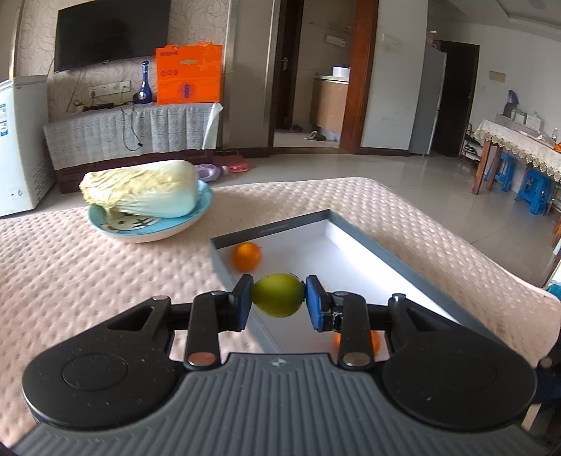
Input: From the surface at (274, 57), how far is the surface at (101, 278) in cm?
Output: Around 206.1 centimeters
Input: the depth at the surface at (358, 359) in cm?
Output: Around 5.9 centimeters
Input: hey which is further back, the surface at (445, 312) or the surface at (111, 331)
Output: The surface at (445, 312)
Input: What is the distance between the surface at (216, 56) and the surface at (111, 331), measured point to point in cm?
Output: Around 161.2 centimeters
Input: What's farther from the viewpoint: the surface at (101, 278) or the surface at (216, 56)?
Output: The surface at (216, 56)
